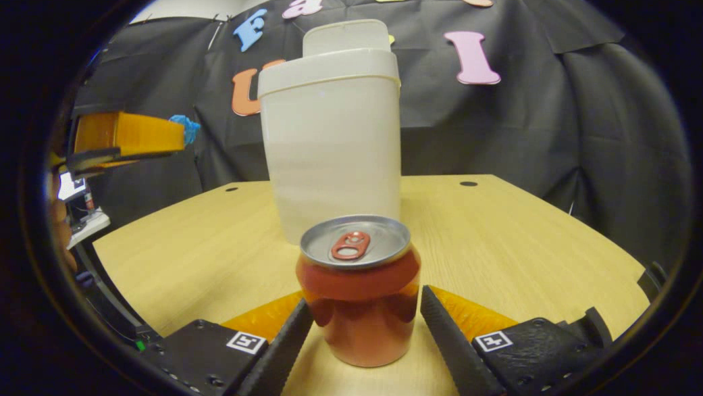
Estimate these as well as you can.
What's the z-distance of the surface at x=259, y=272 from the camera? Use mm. approximately 252 mm
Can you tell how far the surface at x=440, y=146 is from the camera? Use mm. approximately 701 mm
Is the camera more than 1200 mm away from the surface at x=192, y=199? no
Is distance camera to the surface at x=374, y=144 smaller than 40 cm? yes
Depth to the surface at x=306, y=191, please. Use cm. approximately 29.2 cm
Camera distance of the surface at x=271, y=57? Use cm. approximately 77.5 cm
